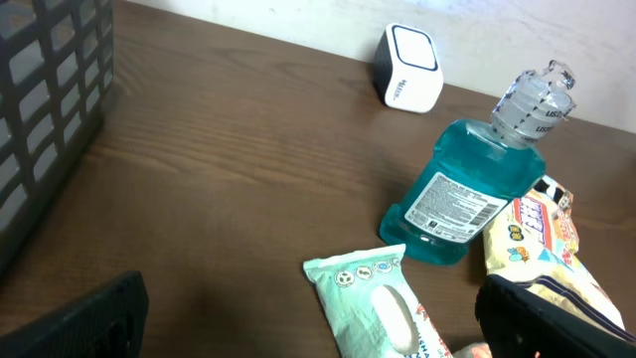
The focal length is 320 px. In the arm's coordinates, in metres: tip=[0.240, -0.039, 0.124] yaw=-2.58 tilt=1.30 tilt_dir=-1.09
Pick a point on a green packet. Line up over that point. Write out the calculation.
Green packet: pixel (383, 327)
Spot straight below the gripper: below the image
Error right in the image ≈ 0.073 m
Error up in the image ≈ 0.039 m
Image right, in the arm's axes = (cos(yaw), sin(yaw)) = (cos(-2.58), sin(-2.58)) = (-0.846, -0.533)
Image up, in the arm's axes = (-sin(yaw), cos(yaw)) = (0.533, -0.846)
Move = error right × image right + error up × image up = 0.073 × (-0.846, -0.533) + 0.039 × (0.533, -0.846) = (-0.041, -0.072) m
New position = tip + move = (0.240, -0.039) + (-0.041, -0.072) = (0.199, -0.111) m
Distance to move = √((-0.041)² + (-0.072)²) = 0.083 m
Lined up already (within 0.02 m)? 0.083 ≥ 0.02, so no
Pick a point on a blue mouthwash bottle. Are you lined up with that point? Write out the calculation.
Blue mouthwash bottle: pixel (484, 168)
Spot straight below the gripper: below the image
Error right in the image ≈ 0.124 m
Error up in the image ≈ 0.122 m
Image right, in the arm's axes = (cos(yaw), sin(yaw)) = (cos(-2.58), sin(-2.58)) = (-0.846, -0.533)
Image up, in the arm's axes = (-sin(yaw), cos(yaw)) = (0.533, -0.846)
Move = error right × image right + error up × image up = 0.124 × (-0.846, -0.533) + 0.122 × (0.533, -0.846) = (-0.040, -0.169) m
New position = tip + move = (0.240, -0.039) + (-0.040, -0.169) = (0.200, -0.208) m
Distance to move = √((-0.040)² + (-0.169)²) = 0.174 m
Lined up (within 0.02 m)? 0.174 ≥ 0.02, so no
